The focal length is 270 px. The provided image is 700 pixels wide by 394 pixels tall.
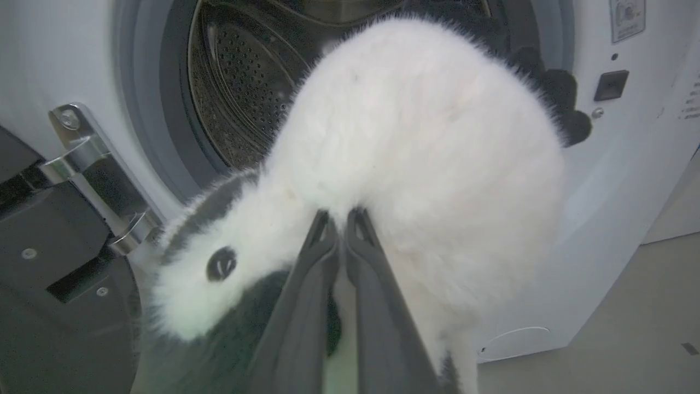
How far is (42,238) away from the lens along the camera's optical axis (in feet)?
0.572

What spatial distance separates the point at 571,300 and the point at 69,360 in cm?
54.2

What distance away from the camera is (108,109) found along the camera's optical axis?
0.194 meters

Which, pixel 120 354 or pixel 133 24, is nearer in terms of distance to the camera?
pixel 133 24

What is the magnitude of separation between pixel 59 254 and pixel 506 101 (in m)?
0.291

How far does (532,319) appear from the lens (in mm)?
365

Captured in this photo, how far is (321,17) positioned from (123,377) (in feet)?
1.826

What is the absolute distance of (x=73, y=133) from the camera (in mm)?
196

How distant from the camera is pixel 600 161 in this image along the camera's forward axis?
0.239 m

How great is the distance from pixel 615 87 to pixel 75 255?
17.11 inches

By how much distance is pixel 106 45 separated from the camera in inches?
6.72

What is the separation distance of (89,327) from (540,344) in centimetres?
58.3

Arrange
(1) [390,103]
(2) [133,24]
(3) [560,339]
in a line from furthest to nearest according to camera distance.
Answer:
(3) [560,339] → (2) [133,24] → (1) [390,103]

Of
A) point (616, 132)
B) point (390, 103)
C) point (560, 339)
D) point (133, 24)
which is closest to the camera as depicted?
point (390, 103)

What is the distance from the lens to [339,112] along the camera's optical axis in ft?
0.328

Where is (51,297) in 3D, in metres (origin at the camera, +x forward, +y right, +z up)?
(0.185, -0.214, -0.078)

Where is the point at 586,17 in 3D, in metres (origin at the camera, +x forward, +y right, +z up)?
(0.173, 0.167, 0.121)

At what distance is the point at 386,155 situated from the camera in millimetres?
97

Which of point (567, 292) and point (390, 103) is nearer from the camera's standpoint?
point (390, 103)

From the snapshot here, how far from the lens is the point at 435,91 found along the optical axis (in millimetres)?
102

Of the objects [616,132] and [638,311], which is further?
[638,311]

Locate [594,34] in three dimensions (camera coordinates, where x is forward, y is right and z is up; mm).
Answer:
(179, 179, 112)

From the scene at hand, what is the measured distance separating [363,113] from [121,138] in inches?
8.42
